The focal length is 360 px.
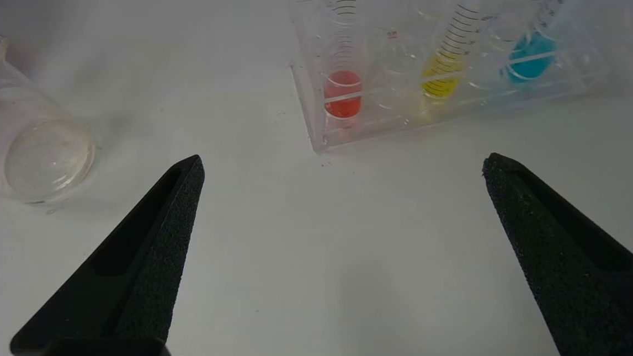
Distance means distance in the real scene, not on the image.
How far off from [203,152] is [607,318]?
26.5cm

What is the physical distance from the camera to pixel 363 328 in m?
0.242

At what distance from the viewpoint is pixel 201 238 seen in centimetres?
26.1

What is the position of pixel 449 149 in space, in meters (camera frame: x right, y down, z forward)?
(0.108, -0.023, 0.289)

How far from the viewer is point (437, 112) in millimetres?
296

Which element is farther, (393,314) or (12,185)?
(12,185)

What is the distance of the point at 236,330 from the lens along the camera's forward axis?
24.0 centimetres

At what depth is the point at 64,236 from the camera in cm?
26.0

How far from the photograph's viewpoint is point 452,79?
0.253 m

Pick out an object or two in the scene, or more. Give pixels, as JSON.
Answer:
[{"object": "clear rack", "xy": [320, 125]}, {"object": "beaker", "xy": [33, 152]}]

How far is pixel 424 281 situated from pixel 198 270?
0.161 m

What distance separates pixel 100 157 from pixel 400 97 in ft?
0.812

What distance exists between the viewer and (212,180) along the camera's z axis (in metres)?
0.276

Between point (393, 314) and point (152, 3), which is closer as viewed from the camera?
point (393, 314)

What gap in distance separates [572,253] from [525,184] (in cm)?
2.7

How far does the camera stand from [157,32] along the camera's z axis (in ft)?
1.060

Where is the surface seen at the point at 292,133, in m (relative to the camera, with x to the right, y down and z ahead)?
(-0.020, -0.036, 0.291)

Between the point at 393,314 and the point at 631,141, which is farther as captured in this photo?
the point at 631,141
